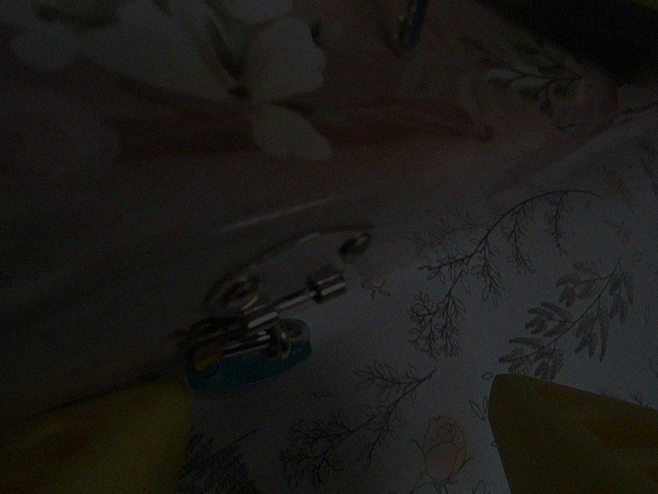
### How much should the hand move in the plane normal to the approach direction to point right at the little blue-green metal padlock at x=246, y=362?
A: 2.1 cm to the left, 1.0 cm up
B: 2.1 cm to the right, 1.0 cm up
A

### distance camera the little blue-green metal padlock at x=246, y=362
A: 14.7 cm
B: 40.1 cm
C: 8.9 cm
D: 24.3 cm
C

